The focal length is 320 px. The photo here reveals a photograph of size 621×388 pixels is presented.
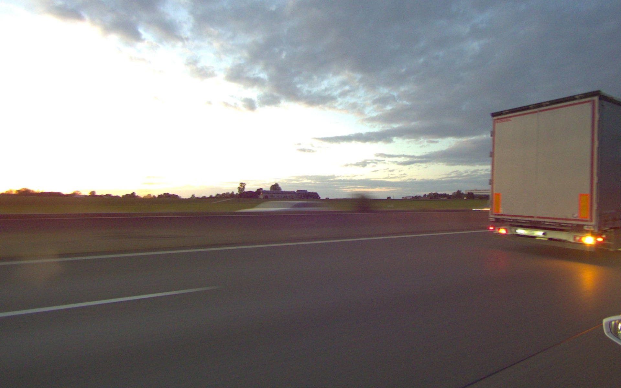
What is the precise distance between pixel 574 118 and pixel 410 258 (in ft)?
15.0

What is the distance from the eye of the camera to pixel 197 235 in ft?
30.0

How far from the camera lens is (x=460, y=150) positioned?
8571mm

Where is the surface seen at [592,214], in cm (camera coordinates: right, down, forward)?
(610, 37, 695)

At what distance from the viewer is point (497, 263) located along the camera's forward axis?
7.46m

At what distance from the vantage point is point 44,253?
729cm

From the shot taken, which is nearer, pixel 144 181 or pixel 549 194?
pixel 549 194

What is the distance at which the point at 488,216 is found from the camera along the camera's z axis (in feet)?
26.8

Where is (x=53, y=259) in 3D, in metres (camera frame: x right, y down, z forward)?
(-5.65, 1.31, 6.92)

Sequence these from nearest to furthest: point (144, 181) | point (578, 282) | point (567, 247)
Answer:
point (578, 282)
point (567, 247)
point (144, 181)

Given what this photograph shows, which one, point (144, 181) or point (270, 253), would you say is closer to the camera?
point (270, 253)

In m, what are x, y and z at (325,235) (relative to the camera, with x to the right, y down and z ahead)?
(0.43, 1.34, 11.21)

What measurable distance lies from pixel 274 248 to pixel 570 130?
742cm

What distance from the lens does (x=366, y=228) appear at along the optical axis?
12283 millimetres

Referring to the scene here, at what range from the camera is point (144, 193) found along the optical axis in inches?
1073

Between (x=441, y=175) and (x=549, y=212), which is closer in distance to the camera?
(x=549, y=212)

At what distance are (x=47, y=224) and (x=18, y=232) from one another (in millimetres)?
519

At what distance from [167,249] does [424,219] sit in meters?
10.4

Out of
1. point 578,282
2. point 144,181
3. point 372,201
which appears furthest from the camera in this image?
point 144,181

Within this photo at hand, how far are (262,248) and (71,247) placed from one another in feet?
14.8

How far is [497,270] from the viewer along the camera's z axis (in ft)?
21.7

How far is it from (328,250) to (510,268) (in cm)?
423

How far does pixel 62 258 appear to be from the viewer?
699 centimetres
